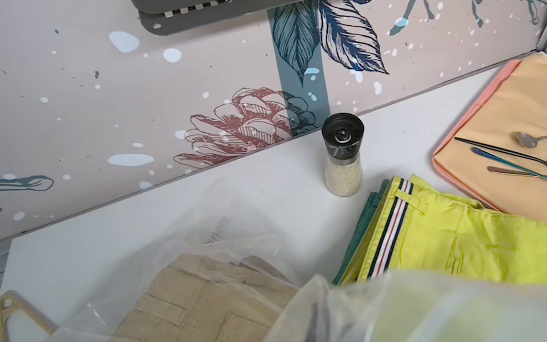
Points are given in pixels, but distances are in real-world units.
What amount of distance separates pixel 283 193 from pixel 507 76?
21.23 inches

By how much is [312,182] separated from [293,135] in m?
0.139

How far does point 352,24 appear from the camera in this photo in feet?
1.771

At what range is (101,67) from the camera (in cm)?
48.8

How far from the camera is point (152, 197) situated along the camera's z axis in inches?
24.32

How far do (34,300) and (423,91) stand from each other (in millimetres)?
768

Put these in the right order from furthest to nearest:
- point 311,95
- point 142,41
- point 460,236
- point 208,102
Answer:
point 311,95
point 208,102
point 142,41
point 460,236

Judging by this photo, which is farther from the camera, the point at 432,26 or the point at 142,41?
the point at 432,26

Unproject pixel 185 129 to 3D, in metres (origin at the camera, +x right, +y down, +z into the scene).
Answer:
(-0.148, -0.072, 0.600)

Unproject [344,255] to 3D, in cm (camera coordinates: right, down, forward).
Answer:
(10.9, 11.7, 48.9)

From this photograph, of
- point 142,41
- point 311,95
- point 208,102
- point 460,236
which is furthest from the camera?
point 311,95

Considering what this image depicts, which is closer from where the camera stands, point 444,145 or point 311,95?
point 444,145

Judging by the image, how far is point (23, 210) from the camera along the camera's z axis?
625 mm

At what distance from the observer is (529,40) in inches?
26.50

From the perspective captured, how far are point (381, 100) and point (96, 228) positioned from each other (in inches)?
22.70

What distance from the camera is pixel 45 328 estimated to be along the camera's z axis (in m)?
0.524

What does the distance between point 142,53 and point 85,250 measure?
1.005 ft

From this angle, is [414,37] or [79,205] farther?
[79,205]

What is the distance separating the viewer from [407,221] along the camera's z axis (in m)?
0.414

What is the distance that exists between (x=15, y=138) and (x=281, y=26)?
0.413 meters

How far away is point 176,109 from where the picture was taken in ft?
1.864

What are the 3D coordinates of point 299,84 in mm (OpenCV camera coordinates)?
(52, -155, 598)

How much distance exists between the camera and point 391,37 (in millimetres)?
579
